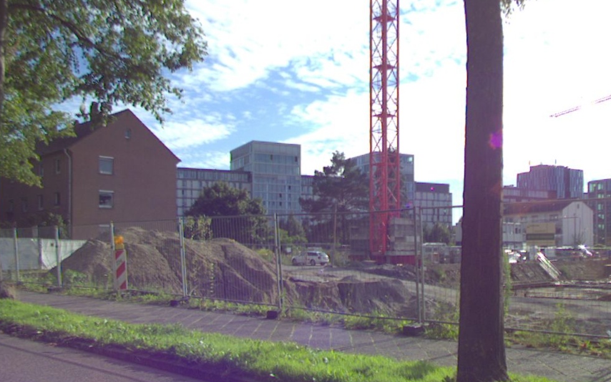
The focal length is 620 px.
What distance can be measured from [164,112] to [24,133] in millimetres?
13376

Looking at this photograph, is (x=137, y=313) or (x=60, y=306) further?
(x=60, y=306)

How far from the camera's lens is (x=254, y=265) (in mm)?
33311

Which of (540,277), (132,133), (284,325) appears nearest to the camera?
(284,325)

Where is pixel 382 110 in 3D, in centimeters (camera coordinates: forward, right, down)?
(6014, 753, -750)

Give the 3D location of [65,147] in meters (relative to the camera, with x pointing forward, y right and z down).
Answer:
(50.97, -18.74, -3.24)

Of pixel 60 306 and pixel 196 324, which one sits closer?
pixel 196 324

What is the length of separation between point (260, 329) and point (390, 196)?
47742 mm

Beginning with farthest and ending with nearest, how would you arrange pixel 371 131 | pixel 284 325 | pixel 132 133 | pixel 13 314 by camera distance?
pixel 371 131
pixel 132 133
pixel 13 314
pixel 284 325

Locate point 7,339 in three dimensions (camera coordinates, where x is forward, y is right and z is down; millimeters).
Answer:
(10739, -4976, 2423)

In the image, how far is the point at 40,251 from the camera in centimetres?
3823

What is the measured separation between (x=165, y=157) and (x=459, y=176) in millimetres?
53088

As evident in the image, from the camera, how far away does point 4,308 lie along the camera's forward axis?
13774 millimetres

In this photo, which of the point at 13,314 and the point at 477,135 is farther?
the point at 13,314

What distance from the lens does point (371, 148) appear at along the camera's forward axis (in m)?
58.6

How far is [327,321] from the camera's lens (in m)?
11.1

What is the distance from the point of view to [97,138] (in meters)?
52.4

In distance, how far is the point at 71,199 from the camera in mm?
50638

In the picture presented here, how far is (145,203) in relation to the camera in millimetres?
55045

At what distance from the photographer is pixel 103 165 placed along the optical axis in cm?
5675

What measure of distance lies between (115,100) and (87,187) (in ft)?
123

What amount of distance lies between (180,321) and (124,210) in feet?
143

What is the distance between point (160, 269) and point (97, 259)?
292 cm
